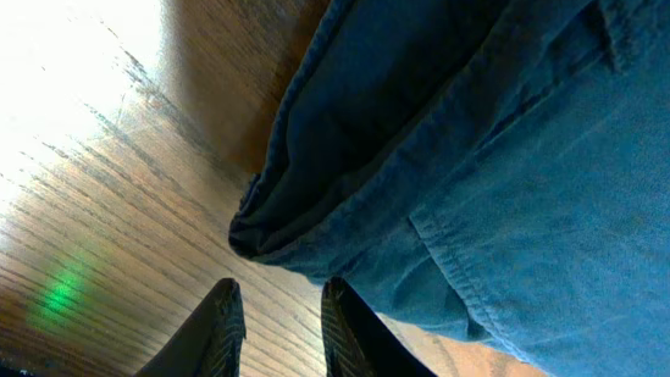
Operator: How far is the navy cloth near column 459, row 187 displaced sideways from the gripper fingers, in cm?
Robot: right: 4.9
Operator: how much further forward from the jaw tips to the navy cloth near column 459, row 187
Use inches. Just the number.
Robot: 0.9
